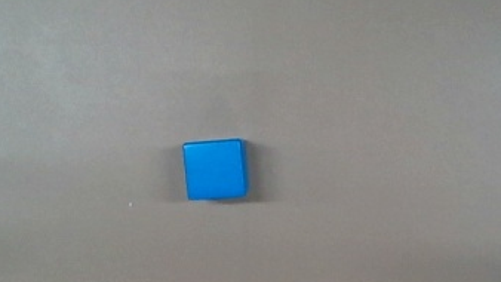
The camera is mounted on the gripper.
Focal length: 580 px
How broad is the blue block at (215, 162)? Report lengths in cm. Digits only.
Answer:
5.2
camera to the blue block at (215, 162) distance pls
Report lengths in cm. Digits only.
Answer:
48.9
